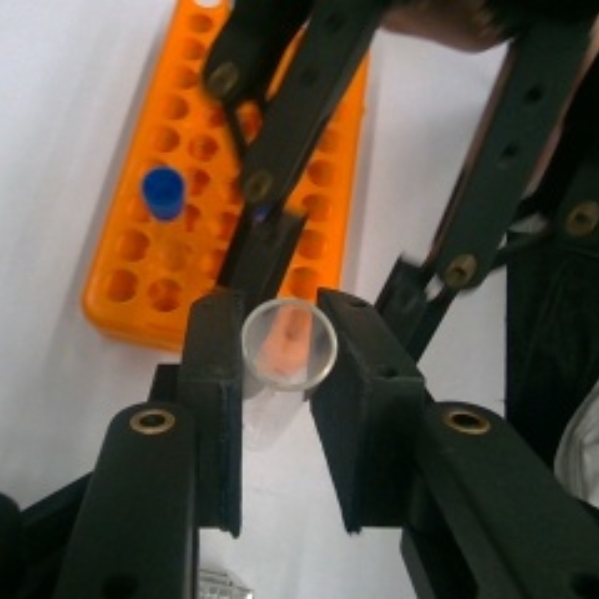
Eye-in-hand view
Of the two, the orange rack and the blue-capped tube, the one nearest the camera is the blue-capped tube.
Edge to edge, the blue-capped tube spans 14 mm.
Between the orange rack @ (198, 188) and the blue-capped tube @ (160, 193), the distance is 105 mm.
